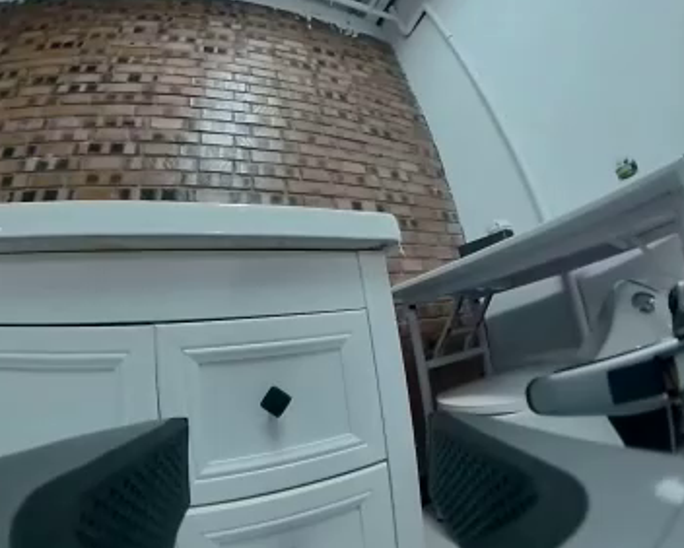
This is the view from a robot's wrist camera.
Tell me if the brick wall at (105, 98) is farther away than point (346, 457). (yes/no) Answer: yes
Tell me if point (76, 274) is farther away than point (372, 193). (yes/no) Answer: no
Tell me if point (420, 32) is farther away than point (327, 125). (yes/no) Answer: yes
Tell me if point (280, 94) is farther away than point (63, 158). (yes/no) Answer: yes
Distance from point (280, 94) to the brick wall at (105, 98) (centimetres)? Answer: approximately 70.7 cm
